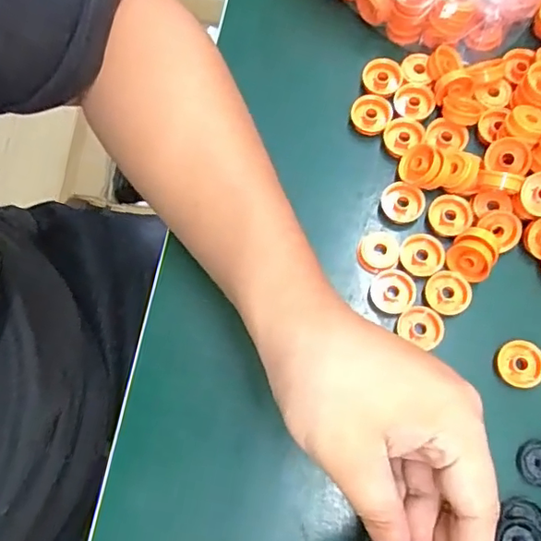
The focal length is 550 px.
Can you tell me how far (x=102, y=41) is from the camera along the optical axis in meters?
0.30

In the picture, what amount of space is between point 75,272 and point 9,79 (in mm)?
215

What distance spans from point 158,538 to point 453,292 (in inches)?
8.58

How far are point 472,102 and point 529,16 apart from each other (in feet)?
0.23

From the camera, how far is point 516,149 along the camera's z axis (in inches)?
12.88

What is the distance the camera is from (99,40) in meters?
0.30

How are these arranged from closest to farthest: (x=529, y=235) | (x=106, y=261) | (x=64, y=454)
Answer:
(x=529, y=235) < (x=64, y=454) < (x=106, y=261)

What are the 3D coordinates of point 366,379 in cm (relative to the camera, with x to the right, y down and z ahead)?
(3.9, 4.5, 22.5)

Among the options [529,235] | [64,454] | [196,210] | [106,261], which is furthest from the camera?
[106,261]

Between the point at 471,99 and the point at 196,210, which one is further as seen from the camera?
the point at 471,99

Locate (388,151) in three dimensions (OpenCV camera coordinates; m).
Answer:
(0.076, -0.077, 0.356)

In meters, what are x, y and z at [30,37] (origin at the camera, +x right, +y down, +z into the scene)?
(-0.117, -0.114, 0.269)

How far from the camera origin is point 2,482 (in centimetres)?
33.2

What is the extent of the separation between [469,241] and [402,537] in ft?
0.54

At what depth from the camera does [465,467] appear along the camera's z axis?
0.705 feet

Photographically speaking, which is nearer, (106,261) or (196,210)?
(196,210)

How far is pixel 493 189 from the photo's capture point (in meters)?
0.33

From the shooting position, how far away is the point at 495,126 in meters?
0.35

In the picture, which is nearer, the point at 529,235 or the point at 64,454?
the point at 529,235

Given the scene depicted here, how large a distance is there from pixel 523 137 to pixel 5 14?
0.932 ft

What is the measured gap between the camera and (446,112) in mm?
349

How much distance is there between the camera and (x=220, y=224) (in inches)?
10.62

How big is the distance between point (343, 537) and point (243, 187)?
0.19 metres
